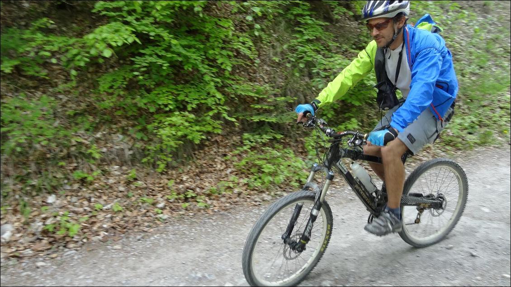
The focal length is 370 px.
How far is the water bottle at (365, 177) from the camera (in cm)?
353.3
